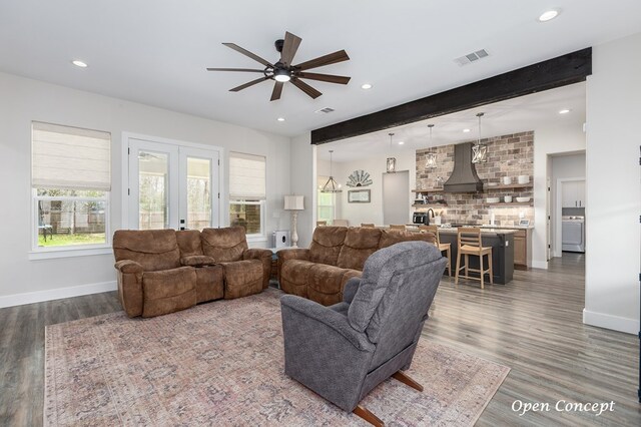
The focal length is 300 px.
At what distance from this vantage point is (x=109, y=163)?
456cm

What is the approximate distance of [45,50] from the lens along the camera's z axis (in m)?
3.20

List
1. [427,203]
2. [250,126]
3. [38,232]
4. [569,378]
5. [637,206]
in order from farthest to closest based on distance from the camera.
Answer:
[427,203], [250,126], [38,232], [637,206], [569,378]

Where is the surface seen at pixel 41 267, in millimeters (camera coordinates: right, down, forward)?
(-3777, 726, 4051)

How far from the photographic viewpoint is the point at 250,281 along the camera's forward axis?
13.9 feet

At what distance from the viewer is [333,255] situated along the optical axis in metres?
4.37

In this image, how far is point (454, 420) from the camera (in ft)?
5.74

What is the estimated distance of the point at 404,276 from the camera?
1613 millimetres

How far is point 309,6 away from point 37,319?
14.2ft

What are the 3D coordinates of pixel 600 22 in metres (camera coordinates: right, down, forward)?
(2.51, -1.71, 2.68)

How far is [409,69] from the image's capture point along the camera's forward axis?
354 centimetres

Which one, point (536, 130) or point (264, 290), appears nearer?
point (264, 290)

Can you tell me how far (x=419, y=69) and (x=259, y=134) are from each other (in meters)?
3.72

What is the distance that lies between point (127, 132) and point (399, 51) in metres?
4.19

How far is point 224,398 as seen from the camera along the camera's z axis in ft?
6.40

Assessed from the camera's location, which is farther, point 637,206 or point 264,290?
point 264,290

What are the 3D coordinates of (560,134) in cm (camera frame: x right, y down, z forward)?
(488, -160, 609)

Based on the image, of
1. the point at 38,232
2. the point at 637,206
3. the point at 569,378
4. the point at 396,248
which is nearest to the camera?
the point at 396,248

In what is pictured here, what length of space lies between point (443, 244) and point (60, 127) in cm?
621

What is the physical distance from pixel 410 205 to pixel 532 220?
2864mm

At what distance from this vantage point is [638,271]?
2.91 metres

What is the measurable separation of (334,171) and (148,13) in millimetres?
7886

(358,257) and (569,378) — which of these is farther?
(358,257)
